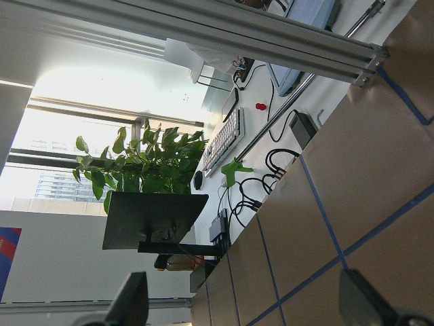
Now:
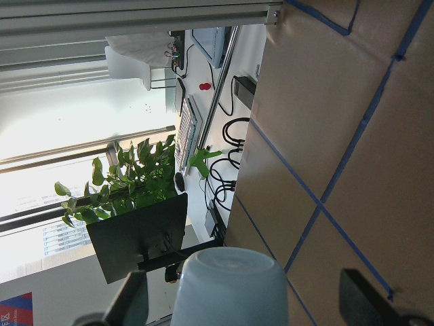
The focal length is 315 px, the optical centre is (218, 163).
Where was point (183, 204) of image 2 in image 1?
[200, 205]
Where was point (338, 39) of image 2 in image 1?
[415, 124]
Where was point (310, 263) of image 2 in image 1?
[310, 303]
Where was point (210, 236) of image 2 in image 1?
[211, 240]
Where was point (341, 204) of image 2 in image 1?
[363, 263]
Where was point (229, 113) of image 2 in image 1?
[275, 139]
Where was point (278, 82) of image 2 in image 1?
[342, 136]
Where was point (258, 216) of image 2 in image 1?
[273, 243]
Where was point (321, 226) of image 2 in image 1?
[335, 275]
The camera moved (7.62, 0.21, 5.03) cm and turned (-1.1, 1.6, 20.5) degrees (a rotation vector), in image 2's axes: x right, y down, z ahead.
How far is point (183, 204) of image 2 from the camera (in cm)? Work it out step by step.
Same point in image 1: (200, 205)
Lens distortion: small
With the camera's turn undone = (200, 205) rotated by (1.1, -1.6, -20.5) degrees = (206, 204)
Parallax in x = 206 − 183 = 23 px
Pixels from centre = 206 − 218 = -12 px
Depth = (focal length × move right − pixels from centre × move ahead) / parallax = (315 × 7.62 − (-12) × 5.03) / 23 = (2400.3 − (-60.36)) / 23 = 2460.66 / 23 = 107.0 cm
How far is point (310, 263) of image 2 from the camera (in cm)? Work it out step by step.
Same point in image 1: (310, 303)
Lens distortion: small
With the camera's turn undone = (310, 303) rotated by (1.1, -1.6, -20.5) degrees = (341, 256)
Parallax in x = 341 − 310 = 31 px
Pixels from centre = 341 − 218 = 123 px
Depth = (focal length × move right − pixels from centre × move ahead) / parallax = (315 × 7.62 − 123 × 5.03) / 31 = (2400.3 − 618.69) / 31 = 1781.61 / 31 = 57.5 cm
